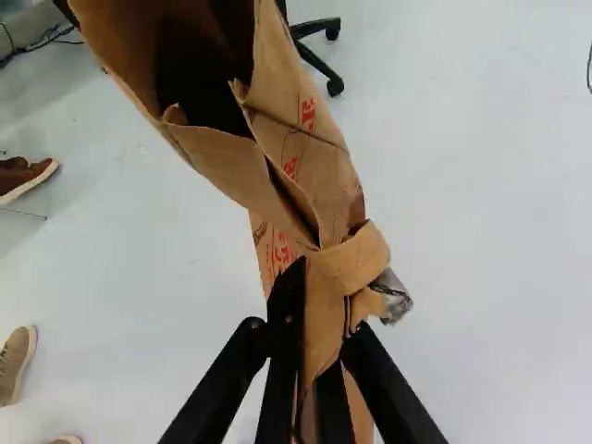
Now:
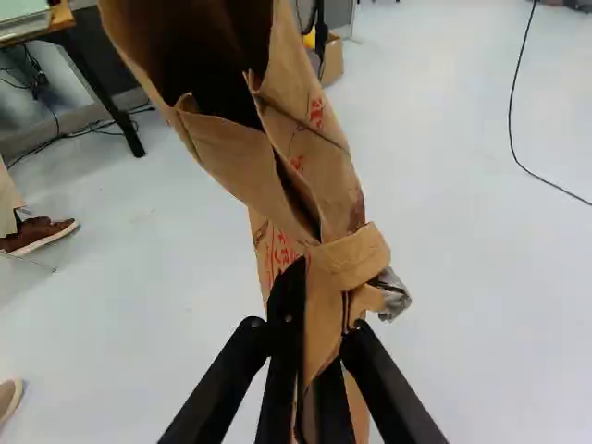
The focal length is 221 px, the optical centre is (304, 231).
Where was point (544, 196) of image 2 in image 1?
out of view
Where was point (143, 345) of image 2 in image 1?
[154, 296]
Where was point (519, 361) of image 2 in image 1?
[538, 321]
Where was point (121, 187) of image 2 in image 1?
[96, 115]
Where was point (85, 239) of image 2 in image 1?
[70, 181]
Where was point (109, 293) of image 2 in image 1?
[108, 243]
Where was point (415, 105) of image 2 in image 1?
out of view
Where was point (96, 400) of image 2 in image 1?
[117, 345]
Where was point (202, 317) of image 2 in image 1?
[209, 269]
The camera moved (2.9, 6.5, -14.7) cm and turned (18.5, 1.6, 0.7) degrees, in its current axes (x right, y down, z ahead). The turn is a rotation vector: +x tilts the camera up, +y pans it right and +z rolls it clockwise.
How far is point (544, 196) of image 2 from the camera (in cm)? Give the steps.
In image 1: out of view, so can't triangulate
Depth ≈ 124.3 cm
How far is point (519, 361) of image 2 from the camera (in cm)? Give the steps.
In image 1: (538, 321)
Lens distortion: too large to triangulate
Depth ≈ 82.1 cm
